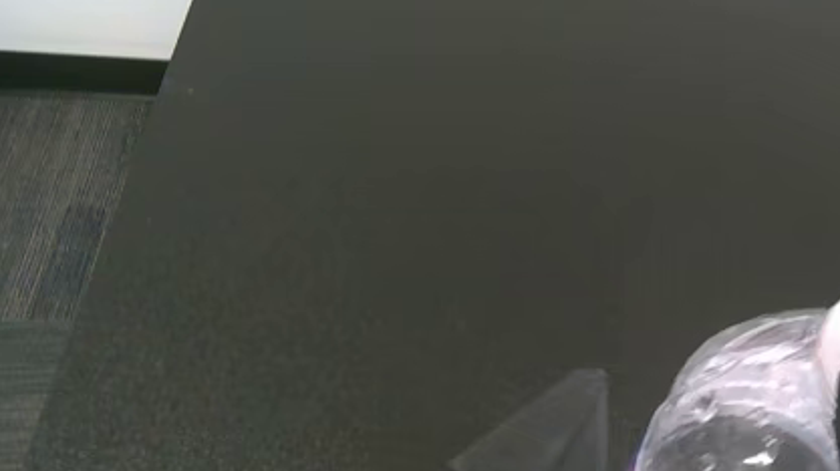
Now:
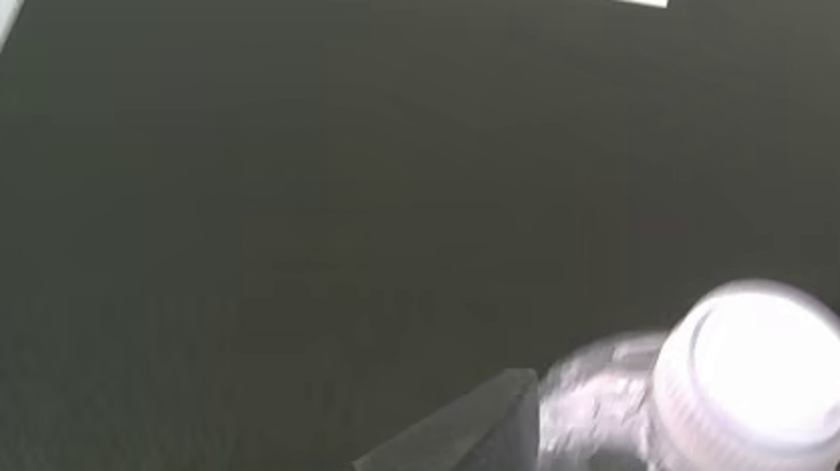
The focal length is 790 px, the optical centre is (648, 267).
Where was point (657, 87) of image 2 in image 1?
[765, 63]
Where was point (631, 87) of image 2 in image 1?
[739, 64]
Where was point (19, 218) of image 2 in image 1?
[202, 190]
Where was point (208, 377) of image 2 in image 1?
[362, 331]
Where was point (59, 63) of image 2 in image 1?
[229, 53]
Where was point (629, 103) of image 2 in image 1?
[737, 79]
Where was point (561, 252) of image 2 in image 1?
[674, 222]
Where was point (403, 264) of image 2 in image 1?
[529, 232]
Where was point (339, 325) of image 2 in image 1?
[473, 286]
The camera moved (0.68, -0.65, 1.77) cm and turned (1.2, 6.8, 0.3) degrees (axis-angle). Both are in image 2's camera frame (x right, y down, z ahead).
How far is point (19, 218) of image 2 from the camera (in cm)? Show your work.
Match in image 1: (202, 190)
Lens distortion: too large to triangulate
Depth ~ 29.2 cm
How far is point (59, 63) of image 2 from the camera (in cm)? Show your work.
Match in image 1: (229, 53)
Lens distortion: too large to triangulate
Depth ~ 33.7 cm
